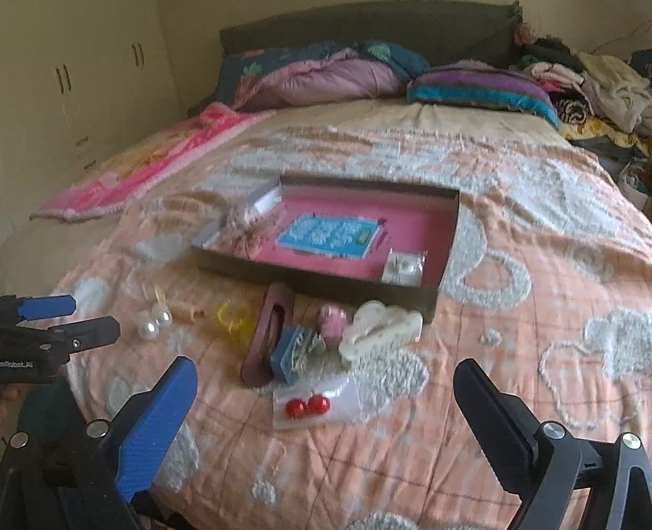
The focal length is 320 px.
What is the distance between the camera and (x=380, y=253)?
0.38 m

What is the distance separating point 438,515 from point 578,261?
0.34m

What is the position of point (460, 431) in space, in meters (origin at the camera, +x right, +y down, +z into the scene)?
(0.102, 0.124, 0.203)

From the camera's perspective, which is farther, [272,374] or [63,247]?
[63,247]

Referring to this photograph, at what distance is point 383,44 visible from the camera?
3.913ft

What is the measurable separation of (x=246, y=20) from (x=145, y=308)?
260.5cm

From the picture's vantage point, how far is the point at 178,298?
364mm

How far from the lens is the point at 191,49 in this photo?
2216mm

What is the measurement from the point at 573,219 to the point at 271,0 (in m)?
2.55

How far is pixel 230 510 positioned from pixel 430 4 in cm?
244.3

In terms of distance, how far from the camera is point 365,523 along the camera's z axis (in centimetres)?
17.1

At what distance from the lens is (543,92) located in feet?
3.16

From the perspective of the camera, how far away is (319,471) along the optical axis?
0.658 feet

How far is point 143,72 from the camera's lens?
2108 mm

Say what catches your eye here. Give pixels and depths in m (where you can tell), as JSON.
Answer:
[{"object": "small clear packet", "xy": [404, 266]}, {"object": "pink floor", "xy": [417, 223], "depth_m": 0.423}, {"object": "blue box", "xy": [294, 358], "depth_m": 0.254}, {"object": "dark brown hair clip", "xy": [268, 337], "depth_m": 0.280}]

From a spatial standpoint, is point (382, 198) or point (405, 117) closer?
point (382, 198)

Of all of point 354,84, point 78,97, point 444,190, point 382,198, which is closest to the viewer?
point 444,190

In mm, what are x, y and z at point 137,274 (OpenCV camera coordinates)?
(-272, 12, 409)
